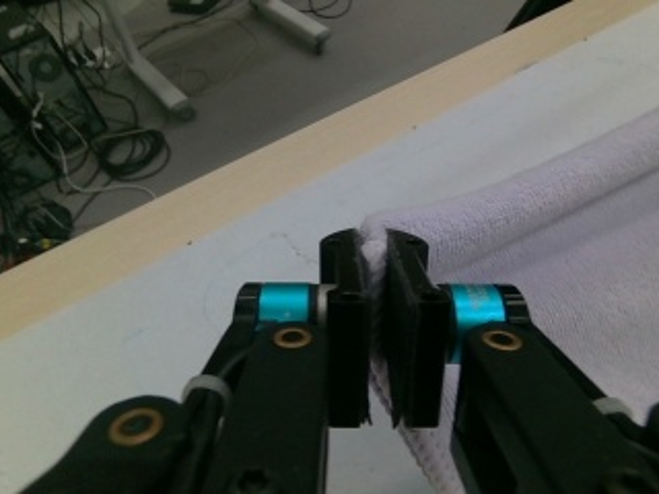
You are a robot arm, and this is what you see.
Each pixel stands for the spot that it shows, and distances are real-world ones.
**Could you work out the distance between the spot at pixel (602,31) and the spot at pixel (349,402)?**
48.2 centimeters

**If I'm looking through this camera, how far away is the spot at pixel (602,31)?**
42.0 centimeters

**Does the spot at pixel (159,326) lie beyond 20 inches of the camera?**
no

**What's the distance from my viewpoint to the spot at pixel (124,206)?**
123.0 centimeters

